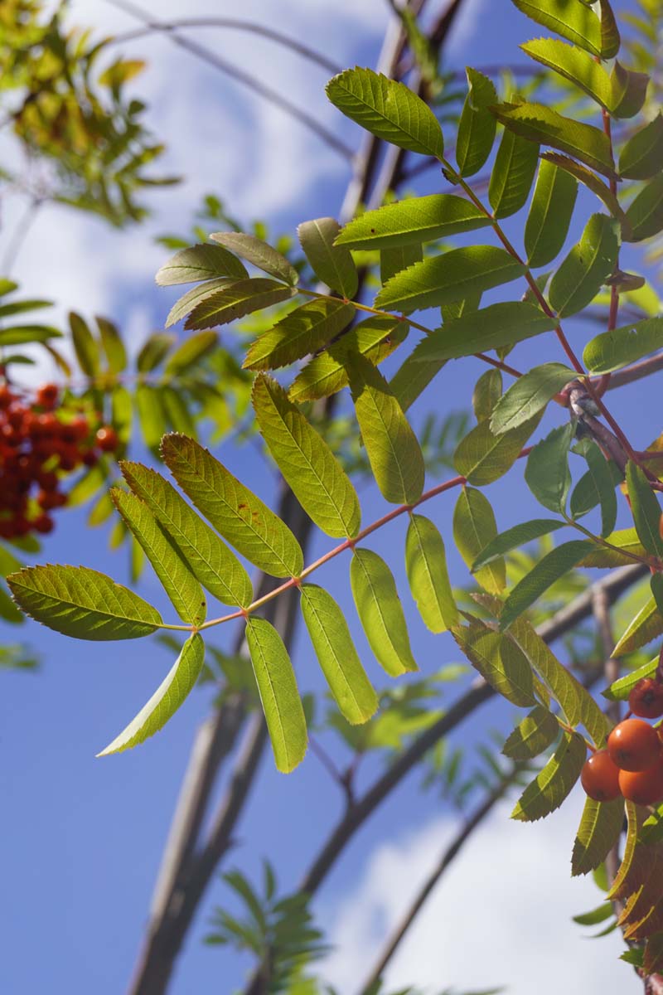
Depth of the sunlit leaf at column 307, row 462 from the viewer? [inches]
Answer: It's roughly 15.2 inches from the lens.
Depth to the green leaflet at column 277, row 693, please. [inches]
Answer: 15.0 inches.
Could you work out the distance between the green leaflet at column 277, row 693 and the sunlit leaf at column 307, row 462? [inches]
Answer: Approximately 2.6 inches.
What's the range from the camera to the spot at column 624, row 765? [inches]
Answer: Roughly 14.3 inches.
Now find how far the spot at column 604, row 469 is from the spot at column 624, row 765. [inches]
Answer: It comes to 3.1 inches.
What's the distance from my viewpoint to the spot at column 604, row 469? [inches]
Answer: Estimated at 13.9 inches.
